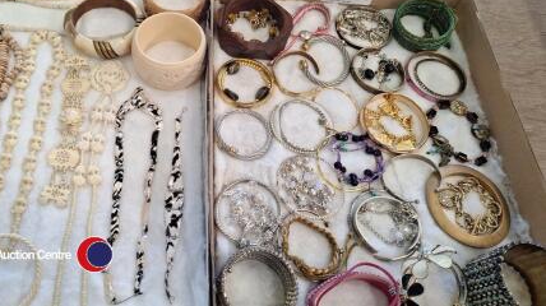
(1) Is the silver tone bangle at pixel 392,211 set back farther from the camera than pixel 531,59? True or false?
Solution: false
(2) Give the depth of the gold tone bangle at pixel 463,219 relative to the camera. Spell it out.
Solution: seventy-four centimetres
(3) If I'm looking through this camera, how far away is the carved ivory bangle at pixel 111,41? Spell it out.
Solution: seventy-six centimetres
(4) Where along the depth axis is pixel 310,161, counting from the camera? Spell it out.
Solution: seventy-six centimetres
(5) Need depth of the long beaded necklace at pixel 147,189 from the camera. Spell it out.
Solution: seventy-two centimetres
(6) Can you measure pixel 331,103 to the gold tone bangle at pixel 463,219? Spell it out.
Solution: seventeen centimetres
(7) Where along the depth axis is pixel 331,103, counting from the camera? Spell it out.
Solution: seventy-nine centimetres
